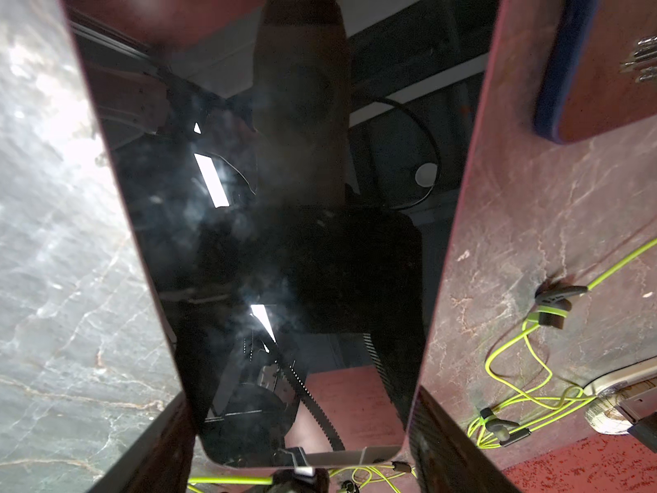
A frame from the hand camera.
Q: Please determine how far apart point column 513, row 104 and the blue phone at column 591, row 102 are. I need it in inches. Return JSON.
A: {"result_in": 0.8}
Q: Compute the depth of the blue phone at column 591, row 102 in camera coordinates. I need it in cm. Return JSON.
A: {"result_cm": 9.0}
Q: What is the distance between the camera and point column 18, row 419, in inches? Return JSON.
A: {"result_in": 4.2}
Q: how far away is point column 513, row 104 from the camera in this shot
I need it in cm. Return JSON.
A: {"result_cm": 9.1}
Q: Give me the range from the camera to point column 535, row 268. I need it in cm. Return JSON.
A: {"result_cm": 15.1}
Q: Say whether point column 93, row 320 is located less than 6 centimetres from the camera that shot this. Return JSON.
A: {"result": false}
